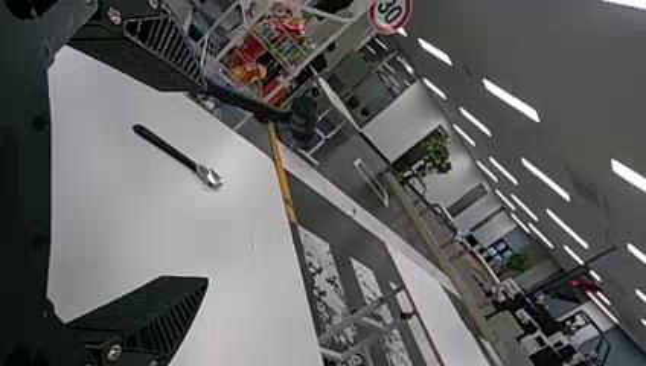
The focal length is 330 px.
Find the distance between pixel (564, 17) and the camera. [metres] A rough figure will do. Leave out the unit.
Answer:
2.93
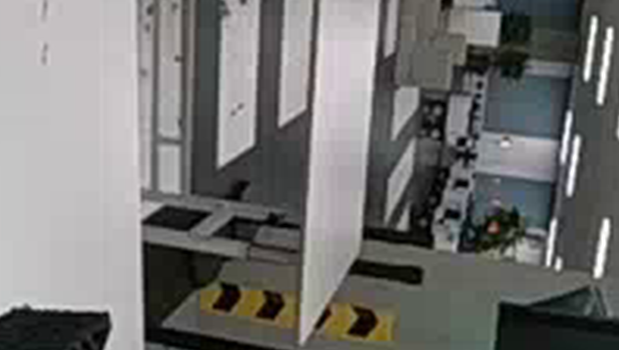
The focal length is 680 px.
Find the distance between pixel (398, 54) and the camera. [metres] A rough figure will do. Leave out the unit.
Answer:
6.67
